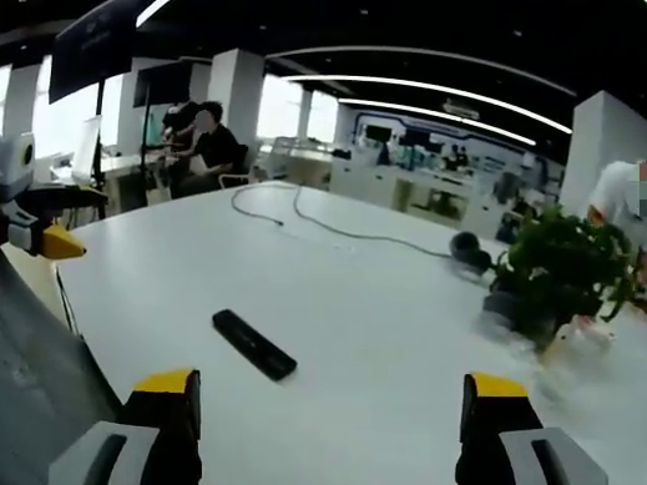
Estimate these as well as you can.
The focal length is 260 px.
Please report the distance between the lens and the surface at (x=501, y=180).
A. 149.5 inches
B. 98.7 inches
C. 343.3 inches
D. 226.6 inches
B
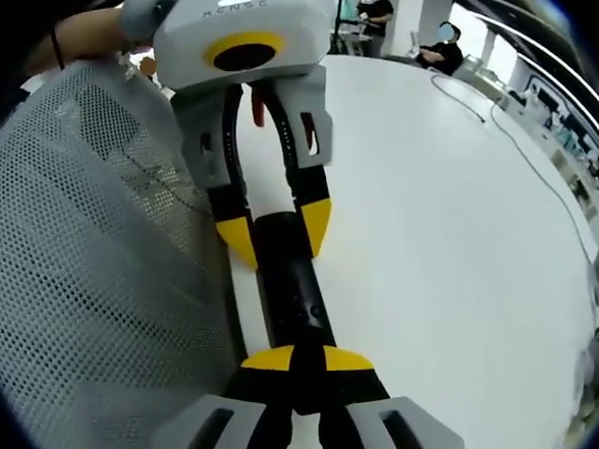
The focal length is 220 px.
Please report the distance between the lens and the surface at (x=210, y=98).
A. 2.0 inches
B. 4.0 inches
B
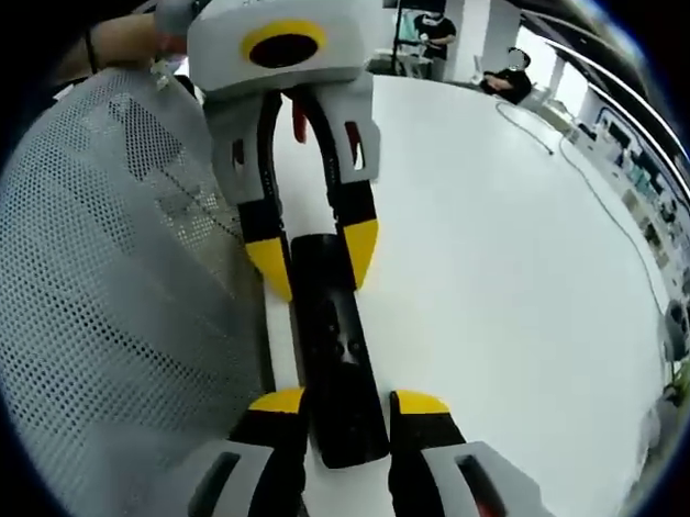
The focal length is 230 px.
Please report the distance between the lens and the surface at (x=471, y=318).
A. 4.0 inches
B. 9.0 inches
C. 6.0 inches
C
